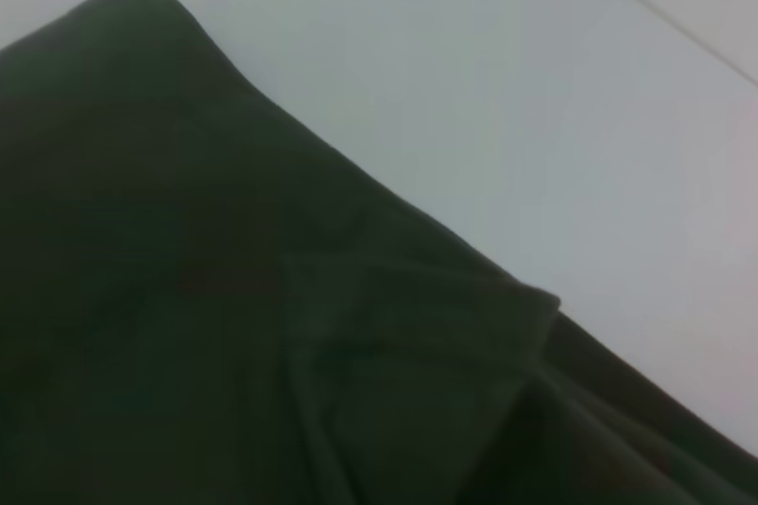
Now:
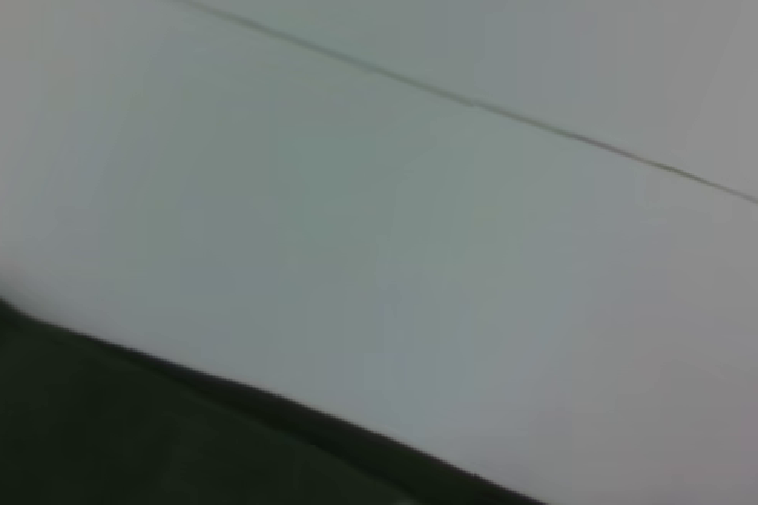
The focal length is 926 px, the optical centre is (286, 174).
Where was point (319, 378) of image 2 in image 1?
[475, 226]
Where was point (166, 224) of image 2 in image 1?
[360, 47]
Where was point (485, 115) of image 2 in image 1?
[686, 46]
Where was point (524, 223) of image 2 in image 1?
[699, 154]
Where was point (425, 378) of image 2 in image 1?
[573, 258]
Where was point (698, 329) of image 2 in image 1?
out of view
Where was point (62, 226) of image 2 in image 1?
[263, 17]
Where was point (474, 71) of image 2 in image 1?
[686, 2]
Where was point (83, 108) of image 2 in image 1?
out of view
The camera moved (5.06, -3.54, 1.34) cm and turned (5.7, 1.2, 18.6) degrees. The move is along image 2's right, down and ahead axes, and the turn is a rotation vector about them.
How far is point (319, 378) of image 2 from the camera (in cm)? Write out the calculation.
In image 1: (475, 226)
Lens distortion: small
With the camera's turn undone = (475, 226) rotated by (-5.7, -1.2, -18.6) degrees = (478, 257)
Parallax in x = 478 - 319 = 159 px
Pixels from centre = 478 - 286 = 192 px
Depth = (focal length * move right - pixels from centre * move ahead) / parallax = (926 * 5.06 - 192 * 1.34) / 159 = (4685.56 - 257.28) / 159 = 4428.28 / 159 = 27.9 cm
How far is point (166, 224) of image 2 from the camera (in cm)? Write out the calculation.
In image 1: (360, 47)
Lens distortion: small
With the camera's turn undone = (360, 47) rotated by (-5.7, -1.2, -18.6) degrees = (311, 125)
Parallax in x = 311 - 166 = 145 px
Pixels from centre = 311 - 286 = 25 px
Depth = (focal length * move right - pixels from centre * move ahead) / parallax = (926 * 5.06 - 25 * 1.34) / 145 = (4685.56 - 33.5) / 145 = 4652.06 / 145 = 32.1 cm
